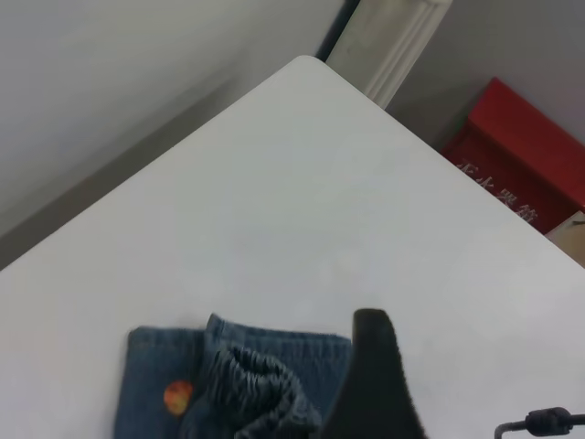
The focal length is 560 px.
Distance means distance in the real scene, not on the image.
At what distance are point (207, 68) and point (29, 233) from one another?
0.984 ft

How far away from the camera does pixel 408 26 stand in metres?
1.115

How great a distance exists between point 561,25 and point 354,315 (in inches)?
42.55

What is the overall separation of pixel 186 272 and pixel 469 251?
0.367 meters

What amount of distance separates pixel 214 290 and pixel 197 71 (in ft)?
1.023

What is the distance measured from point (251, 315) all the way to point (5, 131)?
26.6 centimetres

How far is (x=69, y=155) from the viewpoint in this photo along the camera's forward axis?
1.885ft

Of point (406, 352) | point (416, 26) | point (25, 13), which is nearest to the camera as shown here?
point (25, 13)

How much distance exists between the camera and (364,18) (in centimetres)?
115.4

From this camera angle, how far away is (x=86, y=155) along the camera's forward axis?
60.4 cm

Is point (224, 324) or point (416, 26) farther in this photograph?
point (416, 26)

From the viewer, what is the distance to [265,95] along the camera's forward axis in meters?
0.721

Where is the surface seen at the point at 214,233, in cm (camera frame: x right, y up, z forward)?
(-8.6, -0.7, 57.3)

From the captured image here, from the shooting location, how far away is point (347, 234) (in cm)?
64.3

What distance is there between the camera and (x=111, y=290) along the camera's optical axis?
0.496 meters

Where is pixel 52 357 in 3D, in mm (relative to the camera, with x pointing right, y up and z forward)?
(-194, -103, 445)

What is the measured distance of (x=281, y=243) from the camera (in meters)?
0.599

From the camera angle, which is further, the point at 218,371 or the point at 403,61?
the point at 403,61

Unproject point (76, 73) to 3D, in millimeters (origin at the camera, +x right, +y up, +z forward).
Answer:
(-196, 135, 499)

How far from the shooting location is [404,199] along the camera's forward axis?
0.714m

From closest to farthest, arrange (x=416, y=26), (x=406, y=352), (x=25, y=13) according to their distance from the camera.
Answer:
(x=25, y=13), (x=406, y=352), (x=416, y=26)

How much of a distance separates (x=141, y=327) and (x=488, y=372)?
371 mm

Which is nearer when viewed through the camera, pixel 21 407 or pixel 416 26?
pixel 21 407
